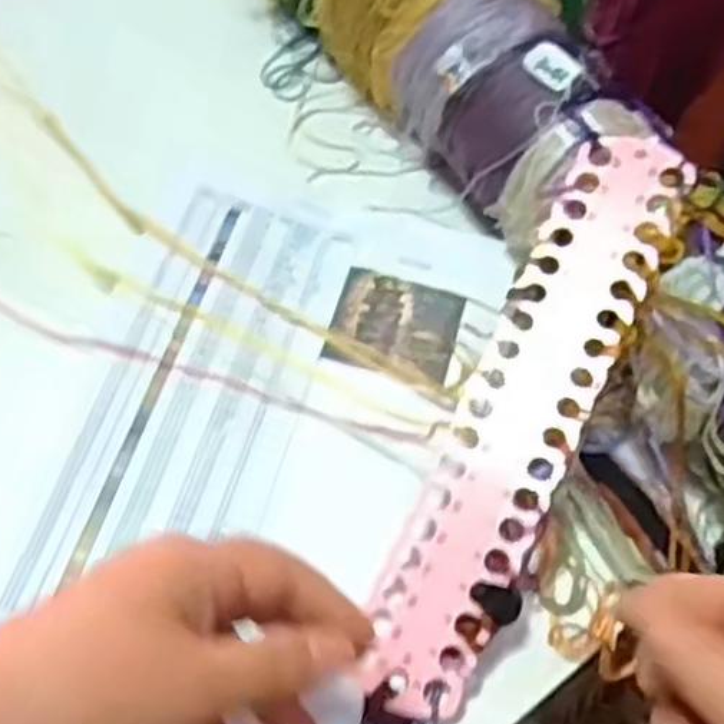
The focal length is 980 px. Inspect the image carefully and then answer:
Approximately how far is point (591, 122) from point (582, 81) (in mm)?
30

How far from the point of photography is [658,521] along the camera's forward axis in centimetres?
48.3

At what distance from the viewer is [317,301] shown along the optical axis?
21.47 inches

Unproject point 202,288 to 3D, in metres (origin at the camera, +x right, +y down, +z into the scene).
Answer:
(-0.088, -0.040, 0.542)

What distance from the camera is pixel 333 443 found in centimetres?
49.7

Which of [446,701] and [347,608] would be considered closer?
[347,608]

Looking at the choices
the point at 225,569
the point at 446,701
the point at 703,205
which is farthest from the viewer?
the point at 703,205

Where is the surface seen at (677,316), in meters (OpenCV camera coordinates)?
(0.148, -0.021, 0.458)

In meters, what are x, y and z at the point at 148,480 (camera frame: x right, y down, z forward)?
(-0.105, 0.058, 0.478)

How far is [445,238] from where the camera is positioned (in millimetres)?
575

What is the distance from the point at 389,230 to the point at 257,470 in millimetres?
175

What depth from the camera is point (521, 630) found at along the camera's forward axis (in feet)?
1.49

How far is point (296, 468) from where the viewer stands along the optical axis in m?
0.49

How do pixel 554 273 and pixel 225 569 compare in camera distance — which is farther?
pixel 554 273

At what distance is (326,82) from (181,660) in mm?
445

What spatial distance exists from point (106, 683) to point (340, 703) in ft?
0.56

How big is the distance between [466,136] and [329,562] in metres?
0.25

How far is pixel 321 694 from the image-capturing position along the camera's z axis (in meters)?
0.43

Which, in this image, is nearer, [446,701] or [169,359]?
[446,701]

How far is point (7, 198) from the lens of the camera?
569 mm

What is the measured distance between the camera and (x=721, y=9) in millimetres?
594

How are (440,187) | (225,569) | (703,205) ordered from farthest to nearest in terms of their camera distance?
(440,187)
(703,205)
(225,569)

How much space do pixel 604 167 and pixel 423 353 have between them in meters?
0.13
